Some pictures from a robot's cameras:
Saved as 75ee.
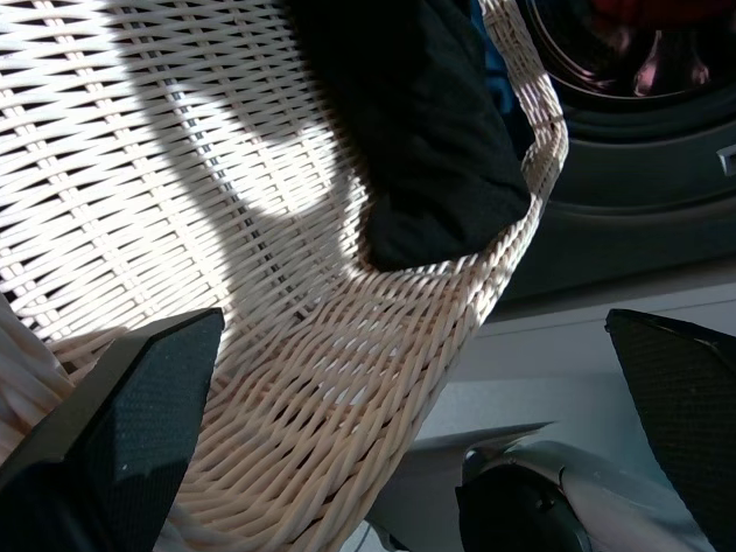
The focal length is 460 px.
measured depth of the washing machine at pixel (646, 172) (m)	0.41
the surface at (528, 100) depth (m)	0.37
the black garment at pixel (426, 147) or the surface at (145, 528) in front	surface at (145, 528)
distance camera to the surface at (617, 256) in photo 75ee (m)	0.45
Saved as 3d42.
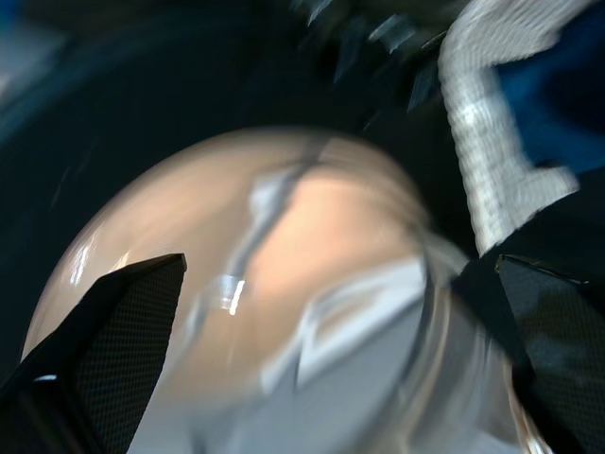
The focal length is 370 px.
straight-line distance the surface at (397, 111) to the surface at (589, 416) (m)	0.20
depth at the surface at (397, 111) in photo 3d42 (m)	0.24
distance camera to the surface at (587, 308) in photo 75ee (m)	0.47
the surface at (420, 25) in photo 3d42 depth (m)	0.25
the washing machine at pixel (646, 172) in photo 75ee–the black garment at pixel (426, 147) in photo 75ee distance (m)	0.28
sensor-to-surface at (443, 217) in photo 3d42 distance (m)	0.26
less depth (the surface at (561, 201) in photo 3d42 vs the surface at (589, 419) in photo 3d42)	surface at (589, 419) in photo 3d42
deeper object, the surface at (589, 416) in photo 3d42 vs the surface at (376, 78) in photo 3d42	surface at (376, 78) in photo 3d42
